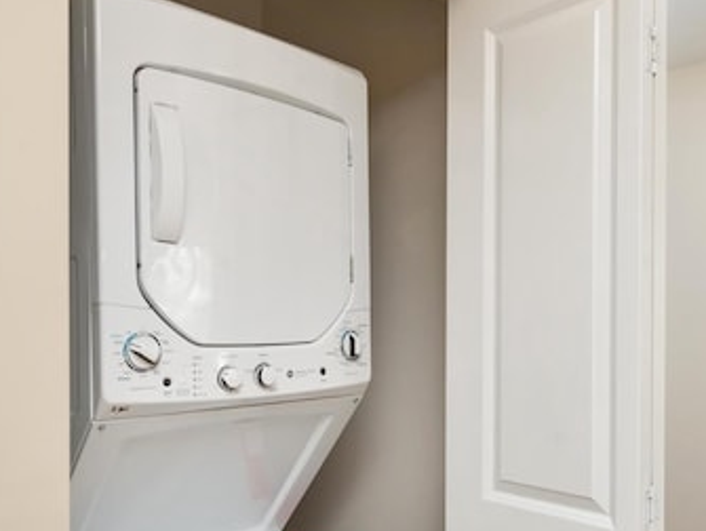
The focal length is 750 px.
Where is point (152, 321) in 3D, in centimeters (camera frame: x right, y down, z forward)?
(-32, 9, 125)

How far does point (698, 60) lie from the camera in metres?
2.99

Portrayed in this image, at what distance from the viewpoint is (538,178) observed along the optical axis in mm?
1445

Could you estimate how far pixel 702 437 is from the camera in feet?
9.41

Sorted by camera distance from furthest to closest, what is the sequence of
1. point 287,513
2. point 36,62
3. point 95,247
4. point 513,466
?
point 287,513 → point 513,466 → point 95,247 → point 36,62

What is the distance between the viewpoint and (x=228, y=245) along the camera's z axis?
1375mm

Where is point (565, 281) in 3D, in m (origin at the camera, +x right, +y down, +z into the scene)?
(0.40, 0.03, 1.39)

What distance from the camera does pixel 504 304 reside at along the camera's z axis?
1.50m

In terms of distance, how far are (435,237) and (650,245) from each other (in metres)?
0.60

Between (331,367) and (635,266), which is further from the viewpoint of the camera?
(331,367)

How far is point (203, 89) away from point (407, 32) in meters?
0.71

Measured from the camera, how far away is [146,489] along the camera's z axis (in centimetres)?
138

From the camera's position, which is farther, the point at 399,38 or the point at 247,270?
the point at 399,38

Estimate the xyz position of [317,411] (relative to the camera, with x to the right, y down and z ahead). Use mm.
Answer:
(-74, 309, 1562)

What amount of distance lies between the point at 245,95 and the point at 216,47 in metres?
0.09

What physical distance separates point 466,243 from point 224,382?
580 millimetres

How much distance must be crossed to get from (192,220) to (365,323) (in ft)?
1.54

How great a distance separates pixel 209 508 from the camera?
1.52m

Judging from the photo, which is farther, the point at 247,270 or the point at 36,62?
the point at 247,270

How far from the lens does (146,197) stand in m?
1.27

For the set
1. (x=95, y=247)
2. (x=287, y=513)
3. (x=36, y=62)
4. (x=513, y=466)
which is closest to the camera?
(x=36, y=62)

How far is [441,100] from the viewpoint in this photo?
1.81m

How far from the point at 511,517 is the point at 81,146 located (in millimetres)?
1029
